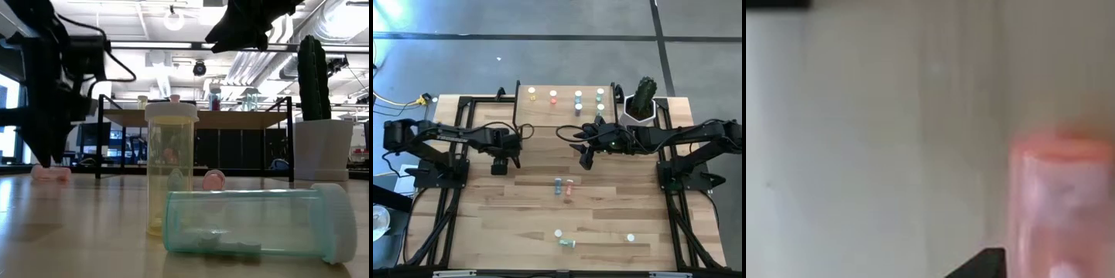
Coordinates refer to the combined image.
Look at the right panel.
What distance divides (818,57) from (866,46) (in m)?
0.014

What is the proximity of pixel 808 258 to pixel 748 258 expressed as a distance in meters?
0.021

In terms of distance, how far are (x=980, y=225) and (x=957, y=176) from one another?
1.4cm

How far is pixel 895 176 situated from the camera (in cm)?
14.8

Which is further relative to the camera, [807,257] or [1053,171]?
[807,257]

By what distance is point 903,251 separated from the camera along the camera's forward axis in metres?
0.152

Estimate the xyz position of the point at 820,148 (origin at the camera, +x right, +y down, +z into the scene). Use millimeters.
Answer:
(-28, 3, 155)

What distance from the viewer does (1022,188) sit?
0.125m

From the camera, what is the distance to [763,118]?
0.160 m

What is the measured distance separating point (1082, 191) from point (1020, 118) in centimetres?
2.4

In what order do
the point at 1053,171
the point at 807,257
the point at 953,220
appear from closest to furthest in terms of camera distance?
1. the point at 1053,171
2. the point at 953,220
3. the point at 807,257

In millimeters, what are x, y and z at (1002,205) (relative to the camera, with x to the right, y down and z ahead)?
(18, 17, 137)

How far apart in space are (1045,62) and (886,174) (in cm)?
5.2

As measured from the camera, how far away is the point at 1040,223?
4.81 inches

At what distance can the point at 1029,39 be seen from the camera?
0.410ft

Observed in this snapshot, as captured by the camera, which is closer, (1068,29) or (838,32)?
(1068,29)

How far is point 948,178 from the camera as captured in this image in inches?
5.56

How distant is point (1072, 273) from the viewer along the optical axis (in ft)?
0.398

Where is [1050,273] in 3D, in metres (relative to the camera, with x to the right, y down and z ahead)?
(0.028, 0.031, 0.122)

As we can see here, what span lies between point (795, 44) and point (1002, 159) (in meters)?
0.061

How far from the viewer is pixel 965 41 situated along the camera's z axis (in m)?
0.131

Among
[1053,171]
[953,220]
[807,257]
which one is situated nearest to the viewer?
[1053,171]

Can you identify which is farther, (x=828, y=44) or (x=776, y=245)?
(x=776, y=245)
